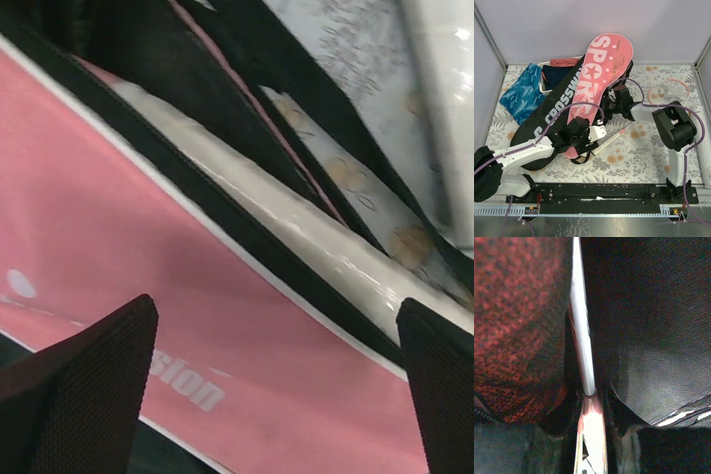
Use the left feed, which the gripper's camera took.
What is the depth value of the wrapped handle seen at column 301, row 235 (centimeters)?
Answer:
about 16 centimeters
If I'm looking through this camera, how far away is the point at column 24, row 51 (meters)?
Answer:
about 0.15 meters
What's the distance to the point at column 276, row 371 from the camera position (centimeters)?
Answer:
about 18 centimeters
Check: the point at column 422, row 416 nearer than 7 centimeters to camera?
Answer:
nope
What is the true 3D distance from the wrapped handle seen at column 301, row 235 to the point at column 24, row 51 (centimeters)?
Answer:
about 10 centimeters
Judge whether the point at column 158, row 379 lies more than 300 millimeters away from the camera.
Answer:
nope
